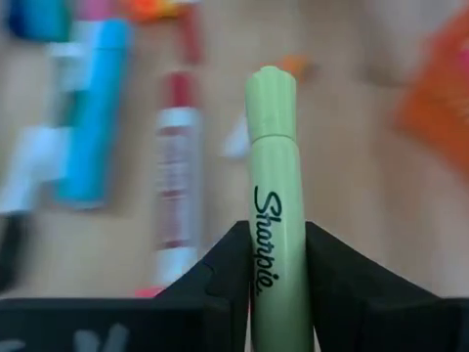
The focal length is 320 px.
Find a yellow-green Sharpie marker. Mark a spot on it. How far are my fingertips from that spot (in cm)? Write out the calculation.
Where the fingertips would meet: pixel (276, 231), depth ≈ 10.9 cm
Yellow-green Sharpie marker: pixel (279, 294), depth ≈ 8.0 cm
Ahead = object depth - fingertip depth = 8.0 - 10.9 = -2.9 cm
Right of the fingertips ≈ -0.2 cm
Down from the fingertips ≈ 1.1 cm
Distance = √(ahead² + right² + down²) = √((-2.9)² + (-0.2)² + 1.1²) = 3.1 cm
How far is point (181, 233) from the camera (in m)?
0.160
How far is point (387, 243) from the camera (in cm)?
17.3
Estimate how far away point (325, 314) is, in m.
0.078
